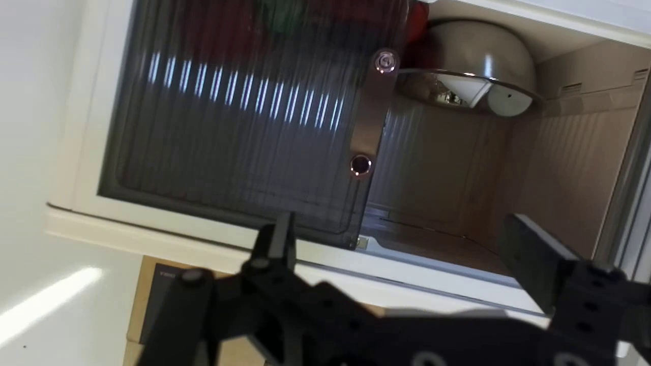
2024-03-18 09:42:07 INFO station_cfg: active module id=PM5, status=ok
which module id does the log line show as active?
the active module id is PM5.

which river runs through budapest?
the danube runs through budapest.

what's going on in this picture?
a black gripper is in front of a white-framed cabinet with a dark, ribbed see-through sliding door, and there's an upside-down metal bowl in the open part.

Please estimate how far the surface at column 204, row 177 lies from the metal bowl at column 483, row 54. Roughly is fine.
approximately 30 cm

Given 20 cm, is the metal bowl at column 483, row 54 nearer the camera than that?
no

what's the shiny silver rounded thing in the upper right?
a metal bowl

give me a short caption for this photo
robot gripper at a half-open cabinet

